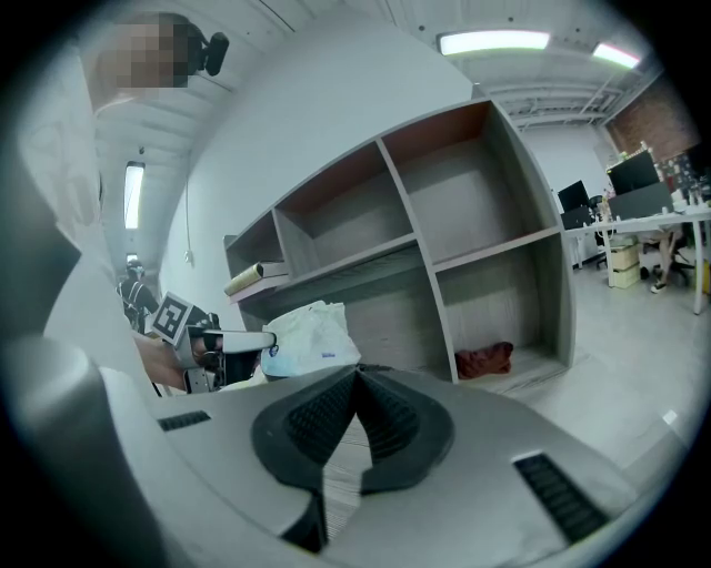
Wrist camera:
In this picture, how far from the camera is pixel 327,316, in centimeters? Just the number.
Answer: 19.3
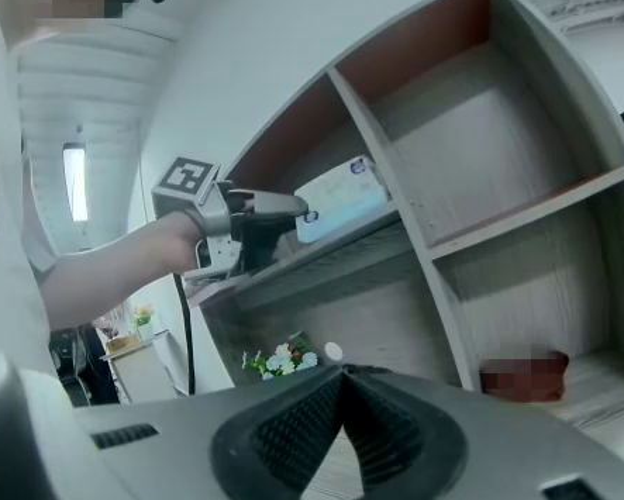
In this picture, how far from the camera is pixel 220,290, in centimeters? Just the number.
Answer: 44.0
